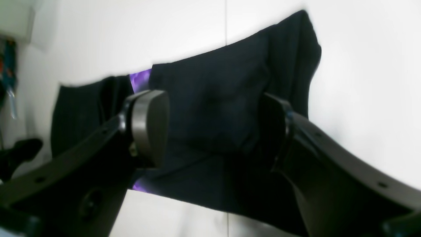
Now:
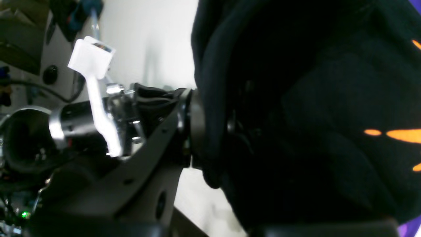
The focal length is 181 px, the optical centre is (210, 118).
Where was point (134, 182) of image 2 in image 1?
on the gripper
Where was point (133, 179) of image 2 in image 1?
on the gripper
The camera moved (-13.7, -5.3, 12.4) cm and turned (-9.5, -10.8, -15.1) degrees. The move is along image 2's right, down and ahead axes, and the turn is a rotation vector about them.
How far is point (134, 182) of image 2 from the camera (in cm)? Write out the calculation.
Match in image 1: it moves with the camera, so can't triangulate
Estimated depth ~ 5.7 cm
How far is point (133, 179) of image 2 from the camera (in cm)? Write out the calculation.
Match in image 1: it moves with the camera, so can't triangulate
Estimated depth ~ 5.9 cm
